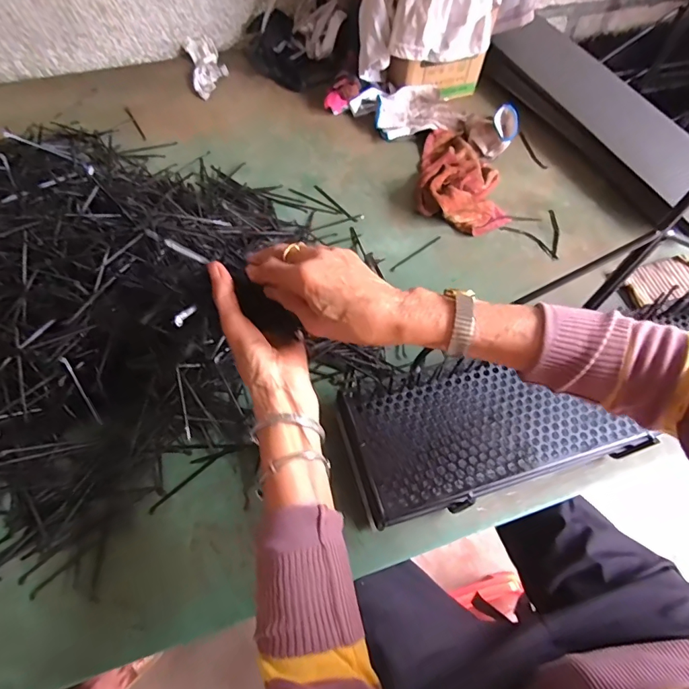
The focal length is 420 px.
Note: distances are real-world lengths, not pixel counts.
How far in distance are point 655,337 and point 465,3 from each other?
66.7cm

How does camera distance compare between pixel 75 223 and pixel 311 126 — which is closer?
pixel 75 223

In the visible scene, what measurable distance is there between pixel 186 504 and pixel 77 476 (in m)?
0.13

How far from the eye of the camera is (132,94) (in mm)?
838

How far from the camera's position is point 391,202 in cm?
73.7

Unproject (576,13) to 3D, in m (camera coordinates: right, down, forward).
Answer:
(0.636, -0.907, 1.158)

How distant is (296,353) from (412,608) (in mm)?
349

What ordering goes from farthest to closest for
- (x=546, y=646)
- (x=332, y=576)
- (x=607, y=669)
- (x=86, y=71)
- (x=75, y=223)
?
(x=86, y=71) → (x=75, y=223) → (x=546, y=646) → (x=607, y=669) → (x=332, y=576)

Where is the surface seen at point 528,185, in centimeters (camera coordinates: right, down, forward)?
(32.8, -28.4, 75.3)

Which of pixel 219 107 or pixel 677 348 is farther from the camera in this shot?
pixel 219 107

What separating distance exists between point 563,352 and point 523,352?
28 mm

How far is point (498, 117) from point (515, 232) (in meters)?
0.23

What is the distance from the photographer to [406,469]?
0.43m

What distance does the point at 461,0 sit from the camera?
2.233 feet

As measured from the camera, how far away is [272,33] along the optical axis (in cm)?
91.5

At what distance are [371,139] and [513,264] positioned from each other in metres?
0.36

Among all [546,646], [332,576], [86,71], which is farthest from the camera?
[86,71]

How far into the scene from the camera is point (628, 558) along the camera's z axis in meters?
0.51

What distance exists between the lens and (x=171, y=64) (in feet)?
2.91

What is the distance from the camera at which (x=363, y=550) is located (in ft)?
1.52

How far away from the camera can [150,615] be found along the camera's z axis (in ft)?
1.42

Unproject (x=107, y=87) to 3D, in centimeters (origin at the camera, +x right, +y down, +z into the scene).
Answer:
(-47.2, -51.3, 84.3)

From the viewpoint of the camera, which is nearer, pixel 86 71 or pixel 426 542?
pixel 426 542
